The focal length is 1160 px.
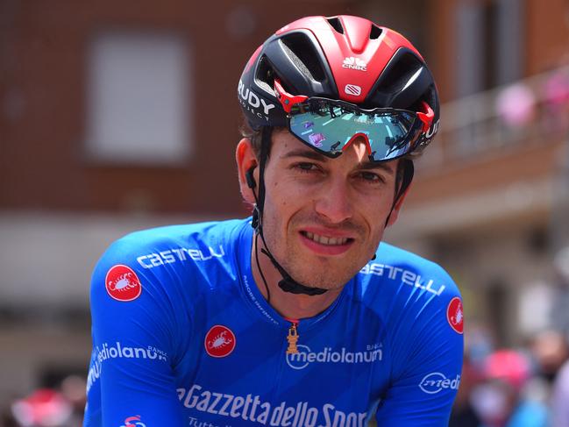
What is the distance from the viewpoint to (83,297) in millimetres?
19422

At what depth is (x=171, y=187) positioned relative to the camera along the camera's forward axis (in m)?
20.7

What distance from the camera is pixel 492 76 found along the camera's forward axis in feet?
60.6

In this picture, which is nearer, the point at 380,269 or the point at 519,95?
the point at 380,269

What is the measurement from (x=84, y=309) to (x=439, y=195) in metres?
6.18

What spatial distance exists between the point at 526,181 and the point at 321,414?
11926 mm

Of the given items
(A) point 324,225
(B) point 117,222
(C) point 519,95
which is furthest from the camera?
(B) point 117,222

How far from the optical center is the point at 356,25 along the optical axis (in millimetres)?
3566

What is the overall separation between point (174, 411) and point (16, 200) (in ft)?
56.7

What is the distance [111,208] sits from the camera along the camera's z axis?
20469 millimetres

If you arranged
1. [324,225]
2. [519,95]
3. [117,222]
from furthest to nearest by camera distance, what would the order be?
[117,222] → [519,95] → [324,225]

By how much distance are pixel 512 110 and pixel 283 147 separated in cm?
1215

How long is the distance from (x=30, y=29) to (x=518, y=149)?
9.32m

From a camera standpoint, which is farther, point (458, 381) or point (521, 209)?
point (521, 209)

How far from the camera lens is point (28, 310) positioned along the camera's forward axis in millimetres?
18906

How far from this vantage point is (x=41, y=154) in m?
20.2

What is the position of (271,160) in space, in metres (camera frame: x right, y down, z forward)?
(-0.04, -0.16, 3.51)

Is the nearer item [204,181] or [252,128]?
[252,128]

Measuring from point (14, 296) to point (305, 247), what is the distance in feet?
51.9

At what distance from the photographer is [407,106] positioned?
3.45 meters

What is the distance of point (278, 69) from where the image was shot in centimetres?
347

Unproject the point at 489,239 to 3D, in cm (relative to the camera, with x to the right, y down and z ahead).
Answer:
(318, 41, 1803)

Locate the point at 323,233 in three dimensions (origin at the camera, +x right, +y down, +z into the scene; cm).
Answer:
(11, 6, 339)
